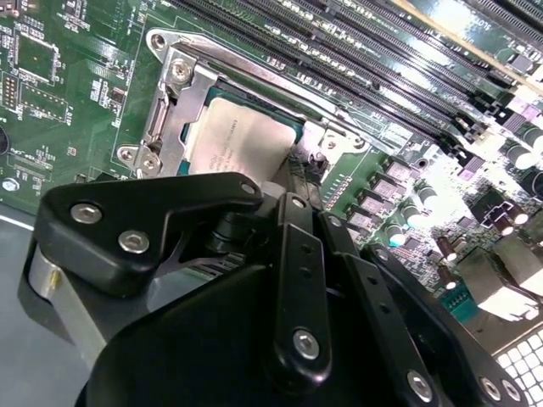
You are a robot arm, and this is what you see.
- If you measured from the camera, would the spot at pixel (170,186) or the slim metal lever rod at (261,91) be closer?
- the spot at pixel (170,186)
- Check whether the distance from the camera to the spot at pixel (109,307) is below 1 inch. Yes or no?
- no
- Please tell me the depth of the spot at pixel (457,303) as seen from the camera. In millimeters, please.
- around 195 millimeters
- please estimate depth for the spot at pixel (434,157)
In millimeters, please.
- around 154 millimeters
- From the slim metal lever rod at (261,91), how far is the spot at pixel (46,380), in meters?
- around 0.289 meters
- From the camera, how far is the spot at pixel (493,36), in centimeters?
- around 12.3 centimeters
